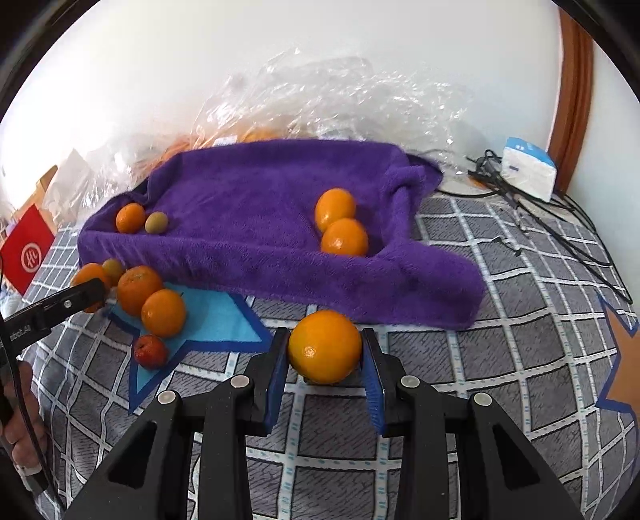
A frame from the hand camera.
Q1. Compare the true physical dimensions of the orange at (325, 343) and the small red fruit at (150, 349). Which is smaller?
[1] the orange [2] the small red fruit
A1. [2] the small red fruit

Q2. With the small red fruit at (150, 349) as the destination, does the purple towel at (239, 206) travel closer to the camera or farther from the camera?
[1] closer [2] farther
A2. [1] closer

Q3. Moving the orange at (325, 343) so it sits at the purple towel at (239, 206): farther from the camera, or closer to the camera?
[1] farther [2] closer
A3. [1] farther

Q4. With respect to the picture, does the small red fruit at (150, 349) head down or up to reach the purple towel at (239, 206)?
[1] down [2] up
A4. [2] up

Q5. With respect to the picture, does the purple towel at (239, 206) head down or up to reach the orange at (325, 343)?
[1] up [2] down
A5. [2] down

